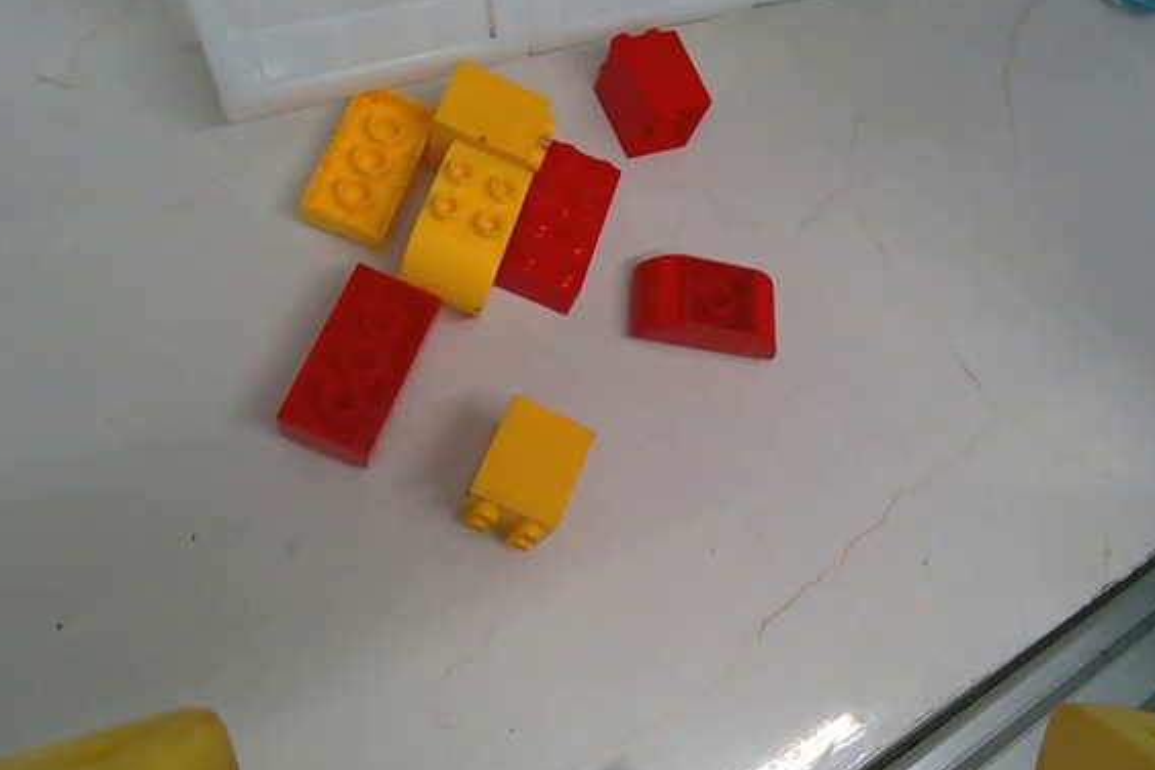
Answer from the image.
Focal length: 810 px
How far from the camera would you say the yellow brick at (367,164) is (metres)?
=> ~0.305 m.
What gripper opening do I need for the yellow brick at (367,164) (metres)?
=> ~0.031 m.
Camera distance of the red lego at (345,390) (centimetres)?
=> ~26.6 cm.
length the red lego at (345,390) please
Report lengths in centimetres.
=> ~6.5 cm.
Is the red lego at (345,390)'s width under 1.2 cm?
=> Nope.
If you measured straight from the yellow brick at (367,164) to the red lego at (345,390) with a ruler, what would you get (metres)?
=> ~0.097 m.
